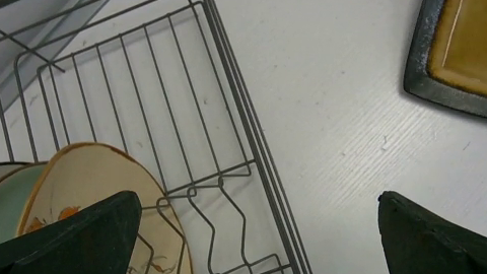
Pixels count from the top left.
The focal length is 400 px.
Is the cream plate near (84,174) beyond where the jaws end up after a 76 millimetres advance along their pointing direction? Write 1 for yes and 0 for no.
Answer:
1
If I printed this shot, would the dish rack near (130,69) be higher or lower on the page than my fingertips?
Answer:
In the shot, the dish rack near (130,69) appears higher than the fingertips.
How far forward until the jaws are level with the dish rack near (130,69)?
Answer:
The remaining forward travel before the fingers are even with the dish rack near (130,69) is 0.283 metres.
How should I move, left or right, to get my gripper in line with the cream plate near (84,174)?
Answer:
For alignment with the cream plate near (84,174), the direction of travel is left.
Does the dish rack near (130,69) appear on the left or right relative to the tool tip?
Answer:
The dish rack near (130,69) is positioned to the gripper's left.
